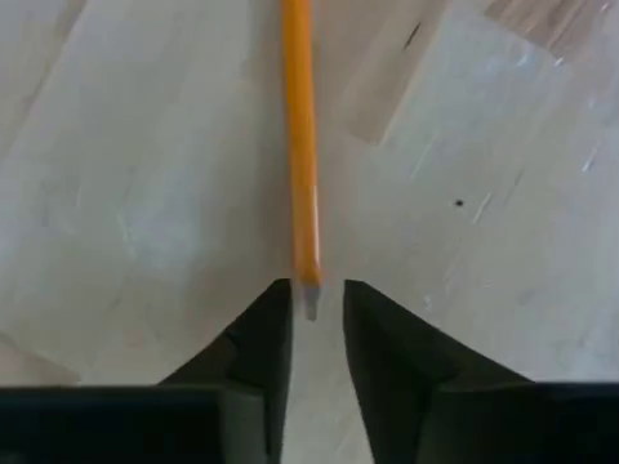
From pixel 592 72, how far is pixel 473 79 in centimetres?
3.7

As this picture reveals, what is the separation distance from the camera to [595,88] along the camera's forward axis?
0.13m

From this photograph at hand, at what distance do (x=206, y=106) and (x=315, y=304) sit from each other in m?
0.06

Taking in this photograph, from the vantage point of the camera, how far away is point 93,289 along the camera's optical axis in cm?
10.9

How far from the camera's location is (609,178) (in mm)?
129

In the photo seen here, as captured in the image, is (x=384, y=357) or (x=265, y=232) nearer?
(x=384, y=357)

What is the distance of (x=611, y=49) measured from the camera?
128 mm

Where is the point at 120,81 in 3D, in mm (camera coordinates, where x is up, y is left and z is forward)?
(40, 50, 109)

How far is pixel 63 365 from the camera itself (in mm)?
108

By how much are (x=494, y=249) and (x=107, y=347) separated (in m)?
0.11

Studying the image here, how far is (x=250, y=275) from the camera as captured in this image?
115 millimetres

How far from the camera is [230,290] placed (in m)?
0.11

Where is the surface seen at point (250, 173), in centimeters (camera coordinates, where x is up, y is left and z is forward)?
(1.6, 1.6, 11.4)

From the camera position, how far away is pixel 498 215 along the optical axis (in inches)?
4.89

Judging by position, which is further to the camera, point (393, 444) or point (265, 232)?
point (265, 232)

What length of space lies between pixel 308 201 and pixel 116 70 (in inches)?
2.43
